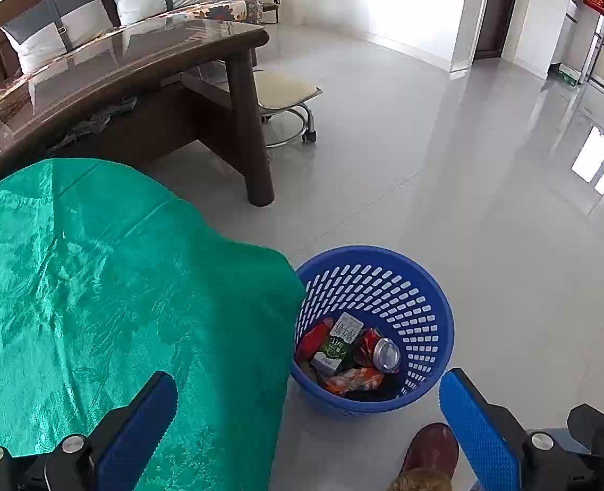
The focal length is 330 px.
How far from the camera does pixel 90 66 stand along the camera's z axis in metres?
0.562

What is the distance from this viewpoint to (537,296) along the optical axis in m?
0.752

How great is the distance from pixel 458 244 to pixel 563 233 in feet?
1.705

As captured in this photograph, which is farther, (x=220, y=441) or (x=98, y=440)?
(x=220, y=441)

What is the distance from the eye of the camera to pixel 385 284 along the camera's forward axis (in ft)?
1.803

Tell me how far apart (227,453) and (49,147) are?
958 mm

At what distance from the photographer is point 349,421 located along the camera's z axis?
1.856 feet

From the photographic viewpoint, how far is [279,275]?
0.296 meters

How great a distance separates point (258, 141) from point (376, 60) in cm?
150.3

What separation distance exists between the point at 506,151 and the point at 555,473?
1529 millimetres

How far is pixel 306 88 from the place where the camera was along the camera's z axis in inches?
38.19

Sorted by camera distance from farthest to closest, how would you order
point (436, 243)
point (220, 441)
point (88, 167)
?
point (436, 243)
point (88, 167)
point (220, 441)

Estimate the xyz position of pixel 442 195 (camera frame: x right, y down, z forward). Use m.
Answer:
(0.454, -0.173, 0.986)

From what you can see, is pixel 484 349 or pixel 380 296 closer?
pixel 380 296

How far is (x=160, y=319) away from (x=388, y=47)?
248.3 centimetres

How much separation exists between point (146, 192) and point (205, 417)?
0.215 meters

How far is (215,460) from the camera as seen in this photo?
144 mm

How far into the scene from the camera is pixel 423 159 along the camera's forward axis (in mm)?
1103

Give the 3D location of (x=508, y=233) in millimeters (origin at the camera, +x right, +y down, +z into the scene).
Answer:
(659, -57, 895)

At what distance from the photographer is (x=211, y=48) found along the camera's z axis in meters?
0.528

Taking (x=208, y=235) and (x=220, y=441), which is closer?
(x=220, y=441)

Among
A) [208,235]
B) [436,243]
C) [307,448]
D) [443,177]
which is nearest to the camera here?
[208,235]

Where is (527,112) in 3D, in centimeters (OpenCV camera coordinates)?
(138.5, -89.0, 156.3)
